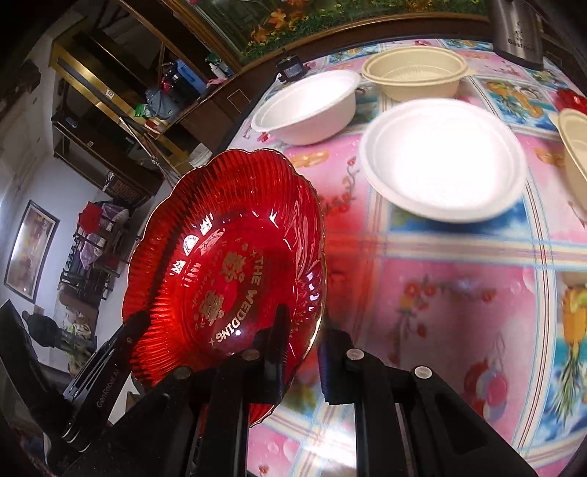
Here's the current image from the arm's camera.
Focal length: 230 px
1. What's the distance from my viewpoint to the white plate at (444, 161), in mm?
159
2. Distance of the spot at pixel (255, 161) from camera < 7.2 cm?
nope
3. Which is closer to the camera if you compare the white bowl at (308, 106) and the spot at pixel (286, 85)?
white bowl at (308, 106)
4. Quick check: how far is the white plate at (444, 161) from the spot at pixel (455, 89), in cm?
12.5
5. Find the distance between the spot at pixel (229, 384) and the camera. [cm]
6.0
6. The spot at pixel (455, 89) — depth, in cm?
16.5
